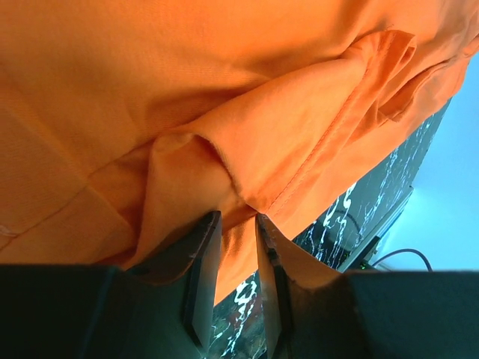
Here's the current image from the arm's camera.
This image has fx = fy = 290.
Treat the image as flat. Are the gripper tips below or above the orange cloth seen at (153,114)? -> below
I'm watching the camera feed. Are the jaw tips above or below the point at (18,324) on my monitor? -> above
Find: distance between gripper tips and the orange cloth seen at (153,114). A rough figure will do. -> roughly 70 millimeters
